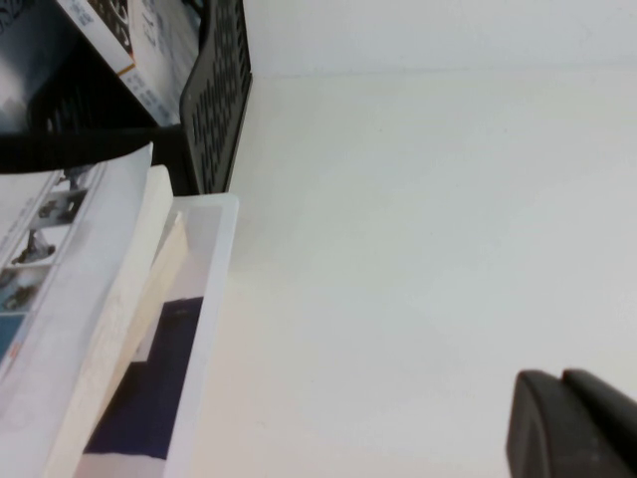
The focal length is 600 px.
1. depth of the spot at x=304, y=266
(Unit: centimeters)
Its depth is about 37.8 cm.
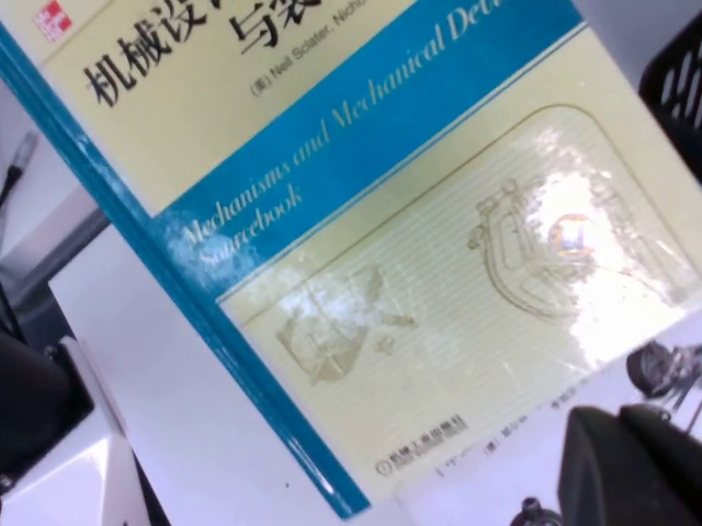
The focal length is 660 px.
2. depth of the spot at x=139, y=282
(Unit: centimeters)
Its depth is about 57.5 cm.
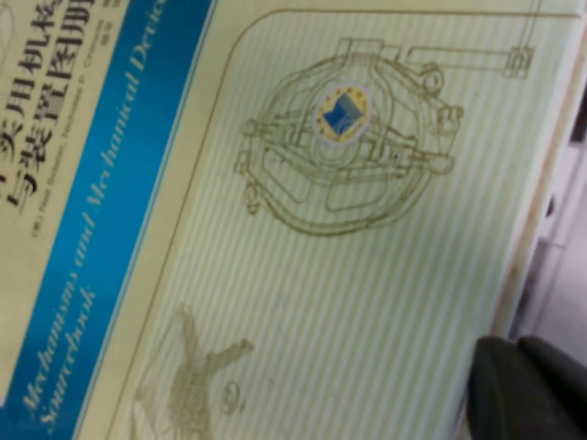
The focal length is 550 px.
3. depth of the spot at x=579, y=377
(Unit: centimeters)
Its depth is about 9.7 cm.
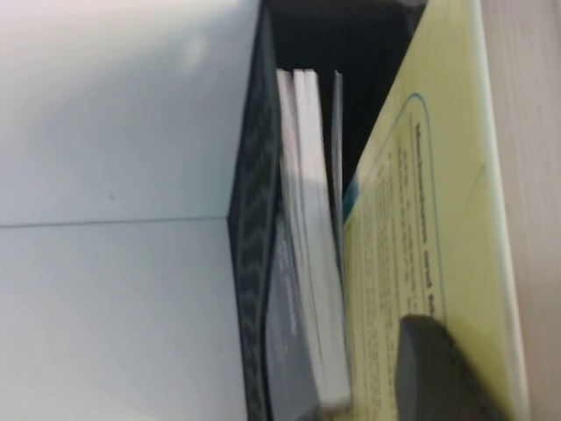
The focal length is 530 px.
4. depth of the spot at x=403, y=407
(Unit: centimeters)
Its depth is about 10.1 cm.
